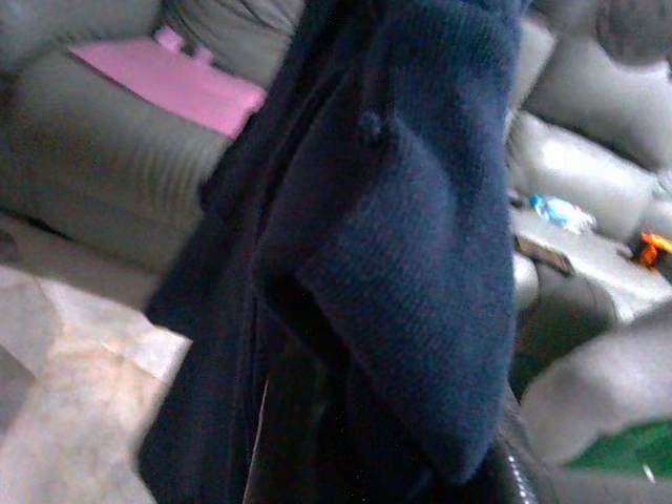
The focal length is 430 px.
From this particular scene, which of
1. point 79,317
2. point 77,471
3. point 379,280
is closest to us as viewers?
point 379,280

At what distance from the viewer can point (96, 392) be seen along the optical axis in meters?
0.798

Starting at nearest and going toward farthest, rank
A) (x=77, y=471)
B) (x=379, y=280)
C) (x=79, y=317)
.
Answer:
(x=379, y=280), (x=77, y=471), (x=79, y=317)

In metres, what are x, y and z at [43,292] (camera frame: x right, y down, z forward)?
(-0.609, 0.085, 0.878)

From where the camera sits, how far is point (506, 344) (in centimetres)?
5.7

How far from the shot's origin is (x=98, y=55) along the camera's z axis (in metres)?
0.783

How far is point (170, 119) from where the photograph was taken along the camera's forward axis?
77.3cm

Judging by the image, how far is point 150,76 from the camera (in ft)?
2.738

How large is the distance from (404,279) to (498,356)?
0.054ft

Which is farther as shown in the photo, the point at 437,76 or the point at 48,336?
the point at 48,336

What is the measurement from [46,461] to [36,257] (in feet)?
1.428

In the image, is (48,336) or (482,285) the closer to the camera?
(482,285)

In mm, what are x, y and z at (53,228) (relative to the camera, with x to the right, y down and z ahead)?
(-646, -51, 962)

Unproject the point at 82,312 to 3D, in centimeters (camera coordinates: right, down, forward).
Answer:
(-53.3, 12.7, 88.3)

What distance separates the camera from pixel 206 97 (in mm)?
887

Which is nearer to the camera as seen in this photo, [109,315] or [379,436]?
[379,436]

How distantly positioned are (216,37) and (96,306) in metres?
0.714

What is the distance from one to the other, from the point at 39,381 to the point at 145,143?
18.46 inches

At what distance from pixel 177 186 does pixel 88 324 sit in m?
0.358

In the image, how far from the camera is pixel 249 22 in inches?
43.18

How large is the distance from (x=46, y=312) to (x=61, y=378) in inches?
5.89

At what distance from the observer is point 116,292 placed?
0.945 m

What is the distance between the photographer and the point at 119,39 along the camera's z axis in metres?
0.913
